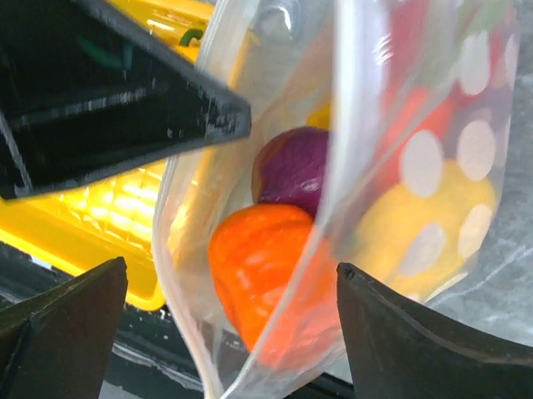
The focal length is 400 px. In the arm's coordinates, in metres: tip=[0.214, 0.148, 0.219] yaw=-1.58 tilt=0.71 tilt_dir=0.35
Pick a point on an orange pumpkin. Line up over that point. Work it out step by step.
Orange pumpkin: at (264, 265)
Spot straight below the gripper: (248, 247)
Error right in the picture ≈ 0.007 m
Error up in the picture ≈ -0.007 m
Picture right, in the arm's axes = (cos(yaw), sin(yaw)) = (cos(-1.58), sin(-1.58)) = (-0.009, -1.000)
Picture up, in the arm's axes = (-sin(yaw), cos(yaw)) = (1.000, -0.009)
Move = error right * picture right + error up * picture up = 0.007 * (-0.009, -1.000) + (-0.007) * (1.000, -0.009) = (-0.007, -0.007) m
Target = tip + move = (0.214, 0.148) + (-0.007, -0.007) = (0.207, 0.141) m
Distance to move = sqrt((-0.007)^2 + (-0.007)^2) = 0.010 m
Lined up before the move (within 0.02 m)? 0.010 < 0.02, so yes
